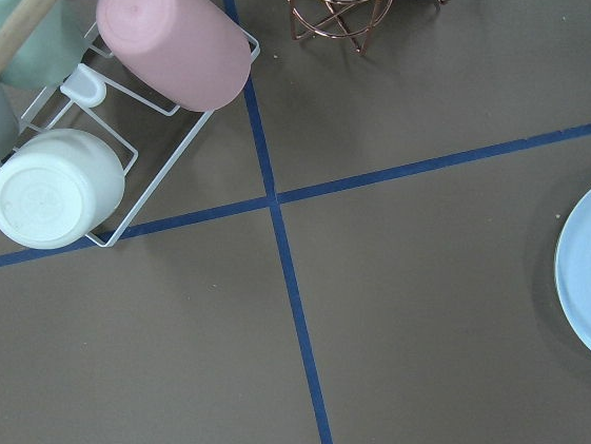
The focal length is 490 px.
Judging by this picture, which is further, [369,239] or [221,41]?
[369,239]

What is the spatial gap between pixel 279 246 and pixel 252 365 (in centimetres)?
11.0

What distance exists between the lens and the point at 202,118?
1.455ft

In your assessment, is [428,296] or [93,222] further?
[428,296]

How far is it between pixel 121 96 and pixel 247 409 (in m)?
0.306

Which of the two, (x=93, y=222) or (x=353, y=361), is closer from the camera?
(x=93, y=222)

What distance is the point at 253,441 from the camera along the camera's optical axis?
44.1 centimetres

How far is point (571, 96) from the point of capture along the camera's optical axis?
44.1 centimetres

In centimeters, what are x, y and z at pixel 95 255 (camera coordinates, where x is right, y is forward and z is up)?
(-18.2, 44.7, -3.1)

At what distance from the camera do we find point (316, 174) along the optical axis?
444mm

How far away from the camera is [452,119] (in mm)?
442

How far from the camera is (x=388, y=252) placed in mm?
442

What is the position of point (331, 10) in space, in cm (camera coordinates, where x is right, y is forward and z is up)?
(3.3, 44.2, 19.2)

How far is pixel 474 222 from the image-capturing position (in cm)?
44.1

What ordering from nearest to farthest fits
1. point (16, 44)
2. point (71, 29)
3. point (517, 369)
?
point (16, 44)
point (71, 29)
point (517, 369)

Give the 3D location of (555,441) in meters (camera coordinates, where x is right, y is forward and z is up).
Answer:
(0.233, 0.436, -0.196)

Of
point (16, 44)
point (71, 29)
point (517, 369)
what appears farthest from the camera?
point (517, 369)

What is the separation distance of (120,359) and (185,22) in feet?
0.989

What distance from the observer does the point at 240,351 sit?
443 mm

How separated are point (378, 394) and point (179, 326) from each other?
0.190m

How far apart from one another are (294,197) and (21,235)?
0.737 ft

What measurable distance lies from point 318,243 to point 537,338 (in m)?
0.214

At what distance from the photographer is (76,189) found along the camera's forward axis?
11.37 inches
